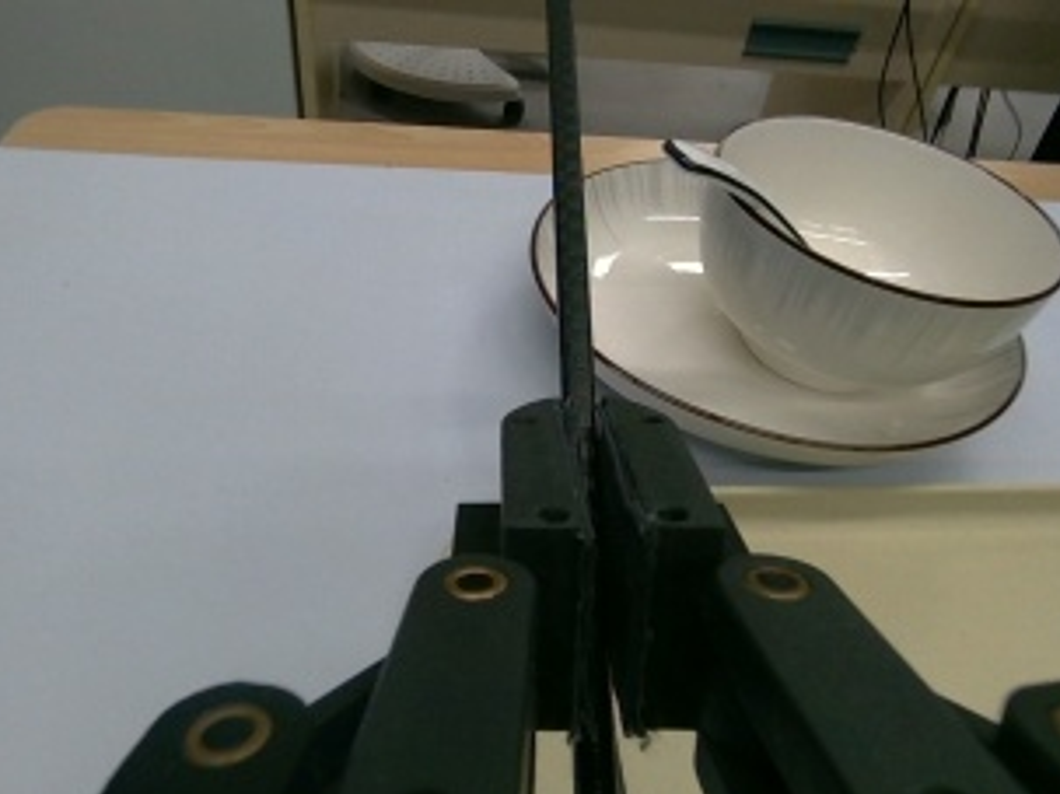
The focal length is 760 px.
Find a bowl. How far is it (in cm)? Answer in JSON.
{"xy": [876, 306], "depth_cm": 21.4}
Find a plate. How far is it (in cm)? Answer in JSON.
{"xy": [676, 362], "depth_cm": 27.9}
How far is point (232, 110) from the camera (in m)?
1.301
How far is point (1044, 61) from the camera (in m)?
1.422
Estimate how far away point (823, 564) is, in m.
0.224
